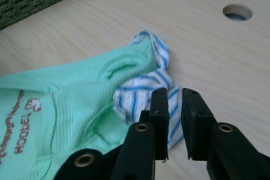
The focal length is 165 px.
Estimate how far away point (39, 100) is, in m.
0.202
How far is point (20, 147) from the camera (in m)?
0.177
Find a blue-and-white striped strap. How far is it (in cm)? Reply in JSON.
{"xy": [148, 85], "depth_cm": 17.9}
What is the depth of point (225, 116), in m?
0.182
